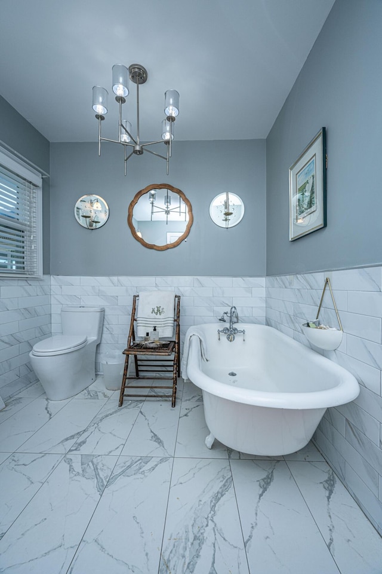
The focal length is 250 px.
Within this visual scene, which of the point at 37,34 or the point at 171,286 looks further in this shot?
the point at 171,286

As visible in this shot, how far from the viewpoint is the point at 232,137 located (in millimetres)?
2639

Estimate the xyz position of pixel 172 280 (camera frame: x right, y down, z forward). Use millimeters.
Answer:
(-200, -67, 2703)

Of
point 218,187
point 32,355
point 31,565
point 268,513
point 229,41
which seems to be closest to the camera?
point 31,565

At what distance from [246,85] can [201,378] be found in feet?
6.99

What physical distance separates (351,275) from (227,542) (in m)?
1.25

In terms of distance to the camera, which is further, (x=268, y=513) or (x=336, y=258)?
(x=336, y=258)

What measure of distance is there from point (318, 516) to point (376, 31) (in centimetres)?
206

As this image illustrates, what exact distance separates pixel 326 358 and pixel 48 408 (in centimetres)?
208

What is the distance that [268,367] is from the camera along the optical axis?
6.94 feet

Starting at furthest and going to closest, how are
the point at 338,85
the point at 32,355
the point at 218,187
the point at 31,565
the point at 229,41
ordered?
the point at 218,187
the point at 32,355
the point at 229,41
the point at 338,85
the point at 31,565

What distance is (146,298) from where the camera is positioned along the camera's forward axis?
2514 millimetres

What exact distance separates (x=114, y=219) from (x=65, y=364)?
151 cm

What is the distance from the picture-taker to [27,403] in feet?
6.89

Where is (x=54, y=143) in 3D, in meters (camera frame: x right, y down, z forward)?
(-1.47, -1.54, 2.73)

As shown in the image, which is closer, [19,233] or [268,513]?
[268,513]

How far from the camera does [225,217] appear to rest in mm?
2670

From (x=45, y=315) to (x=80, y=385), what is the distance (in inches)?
34.0

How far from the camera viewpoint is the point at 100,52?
1.65 m

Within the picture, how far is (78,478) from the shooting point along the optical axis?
1.31 meters

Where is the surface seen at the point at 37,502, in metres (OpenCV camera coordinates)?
(-0.70, 0.99, 1.17)

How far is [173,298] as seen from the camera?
2.51m

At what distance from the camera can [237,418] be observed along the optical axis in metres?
1.18
